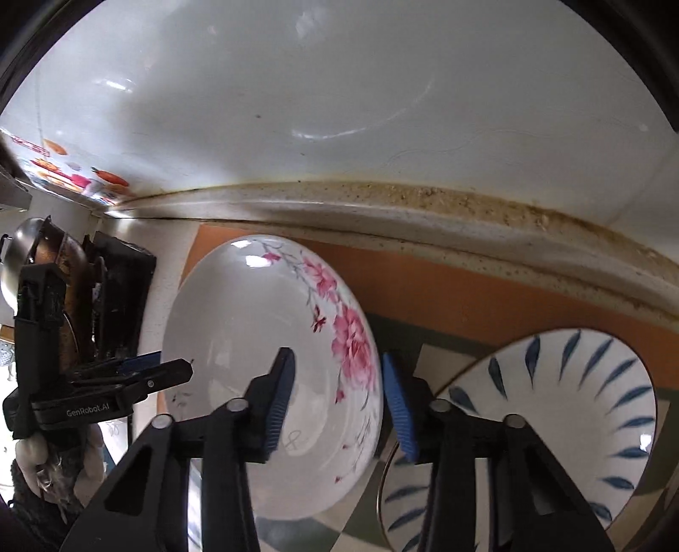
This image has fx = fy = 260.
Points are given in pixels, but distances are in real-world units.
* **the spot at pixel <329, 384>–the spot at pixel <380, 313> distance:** 54mm.
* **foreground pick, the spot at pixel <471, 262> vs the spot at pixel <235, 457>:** The spot at pixel <235, 457>.
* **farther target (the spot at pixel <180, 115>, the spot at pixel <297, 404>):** The spot at pixel <297, 404>.
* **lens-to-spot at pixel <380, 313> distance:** 153mm.
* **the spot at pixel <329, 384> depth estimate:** 154mm.
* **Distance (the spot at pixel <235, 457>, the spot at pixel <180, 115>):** 139mm.
